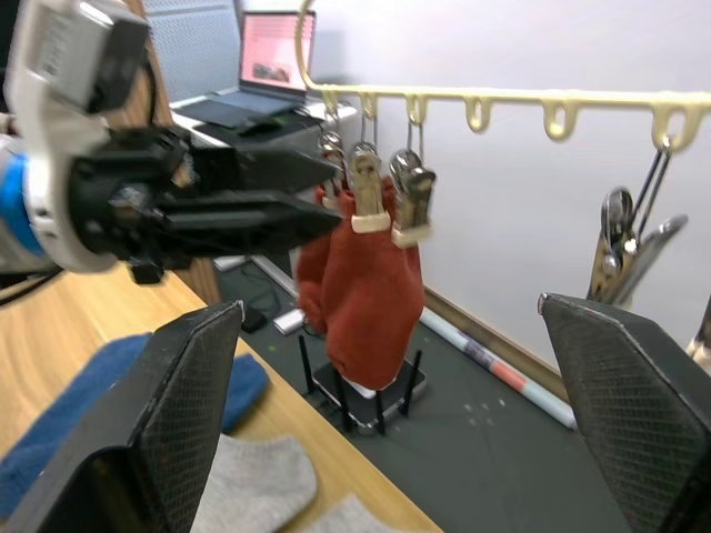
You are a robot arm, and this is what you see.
### The spot at pixel (286,160) — depth?
(A) 39cm (B) 20cm (C) 75cm (D) 144cm
(B)

### Which is further into the scene, the spot at pixel (258,392) or the spot at pixel (674,392)?
(A) the spot at pixel (674,392) (B) the spot at pixel (258,392)
(B)

### Nearer to camera: the spot at pixel (667,469), or the spot at pixel (146,300)?
(A) the spot at pixel (146,300) (B) the spot at pixel (667,469)
(B)

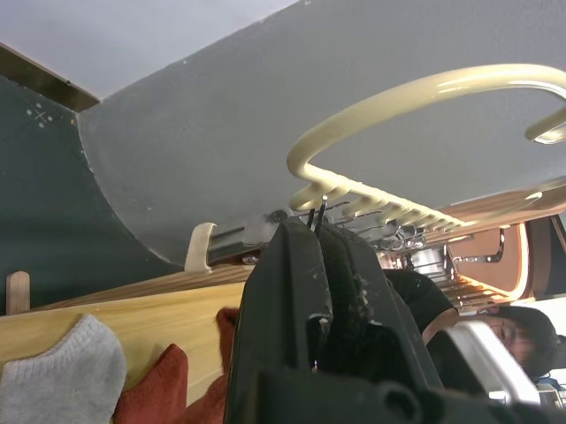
### The spot at pixel (156,311) — depth?
(A) 35cm (B) 10cm (C) 65cm (D) 18cm
(A)

### Which is further into the scene, the spot at pixel (325,344) or the spot at pixel (150,313)?
(A) the spot at pixel (150,313) (B) the spot at pixel (325,344)
(A)

### Nearer to camera: the spot at pixel (129,342), or the spot at pixel (36,386)?
(A) the spot at pixel (129,342) (B) the spot at pixel (36,386)
(B)

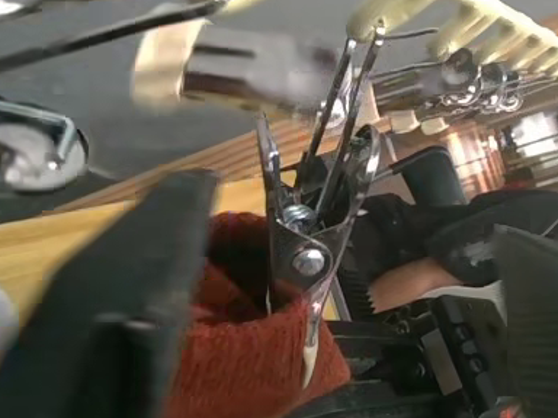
### The spot at pixel (109,250) — depth?
(A) 4cm (B) 2cm (C) 8cm (D) 16cm
(C)

### Which is further into the scene, the spot at pixel (516,234) or the spot at pixel (170,304)?
(A) the spot at pixel (170,304) (B) the spot at pixel (516,234)
(B)

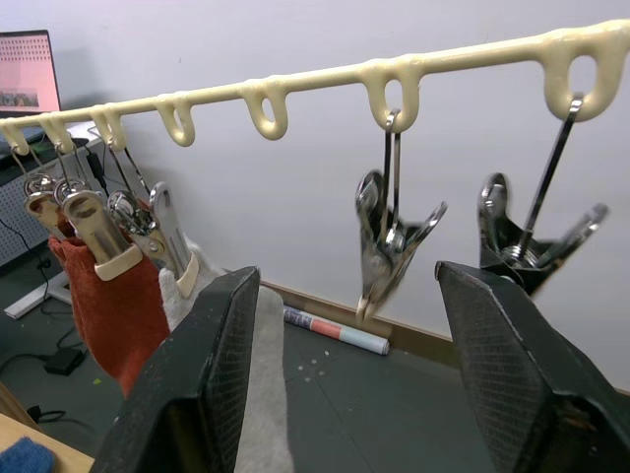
### The spot at pixel (241,398) — depth?
(A) 8cm (B) 4cm
(A)

### Which is further into the scene, the spot at pixel (535,371) or the spot at pixel (472,388)?
(A) the spot at pixel (472,388) (B) the spot at pixel (535,371)
(A)

